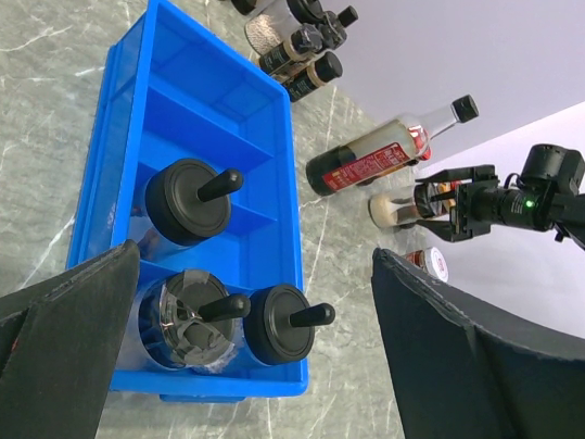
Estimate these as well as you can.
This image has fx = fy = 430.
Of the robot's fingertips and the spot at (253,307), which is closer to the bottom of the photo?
The spot at (253,307)
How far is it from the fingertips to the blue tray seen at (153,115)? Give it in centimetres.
31.7 centimetres
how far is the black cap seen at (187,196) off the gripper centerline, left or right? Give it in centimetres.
Left: 5.5 centimetres
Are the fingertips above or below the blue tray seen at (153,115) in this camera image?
Below
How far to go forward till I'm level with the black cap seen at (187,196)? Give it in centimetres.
11.5 centimetres
